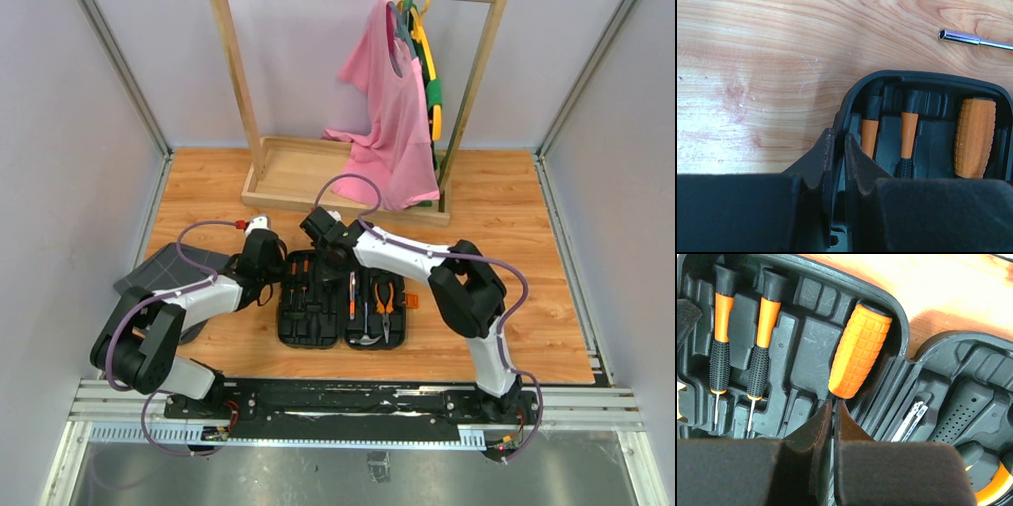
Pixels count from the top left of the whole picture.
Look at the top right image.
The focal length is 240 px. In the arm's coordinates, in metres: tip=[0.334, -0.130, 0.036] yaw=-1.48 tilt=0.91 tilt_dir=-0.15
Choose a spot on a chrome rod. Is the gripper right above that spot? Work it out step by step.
Chrome rod: pixel (984, 40)
Where the gripper would land: (829, 132)
Offset right in the image ~ 0.133 m
Offset up in the image ~ 0.079 m
Image right, in the arm's axes = (cos(yaw), sin(yaw)) = (cos(-1.48), sin(-1.48)) = (0.091, -0.996)
Image up, in the arm's axes = (-sin(yaw), cos(yaw)) = (0.996, 0.091)
Move = offset right * image right + offset up * image up = 0.133 * (0.091, -0.996) + 0.079 * (0.996, 0.091) = (0.091, -0.125) m
Goal = tip + move = (0.334, -0.130) + (0.091, -0.125) = (0.425, -0.255) m
Distance to move = sqrt(0.091**2 + (-0.125)**2) = 0.155 m
Lined up (within 0.02 m)? 0.155 >= 0.02, so no
